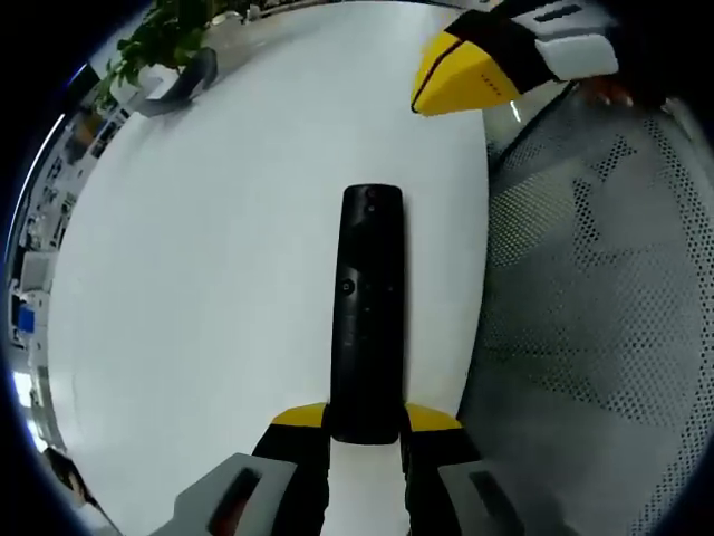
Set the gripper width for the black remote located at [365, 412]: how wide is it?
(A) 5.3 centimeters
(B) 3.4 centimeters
B
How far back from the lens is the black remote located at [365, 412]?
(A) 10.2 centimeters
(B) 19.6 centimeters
A
